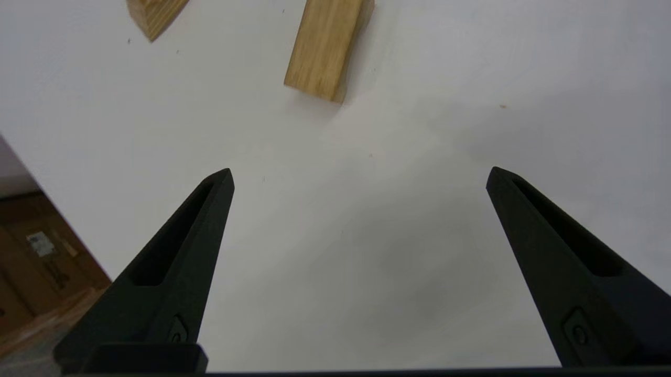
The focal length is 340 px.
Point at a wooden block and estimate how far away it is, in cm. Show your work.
Position in the image: (334, 20)
Edges: (297, 33), (351, 50)
Span in the image = √((351 − 297)² + (50 − 33)²) = 57 px
Actual span ≈ 2.9 cm
Distance from the camera = focal length × actual span / span in the image = 340 × 2.9 / 57 = 17.3 cm
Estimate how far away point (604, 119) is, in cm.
17.7
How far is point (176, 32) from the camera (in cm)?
22.1
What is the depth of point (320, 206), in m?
0.22
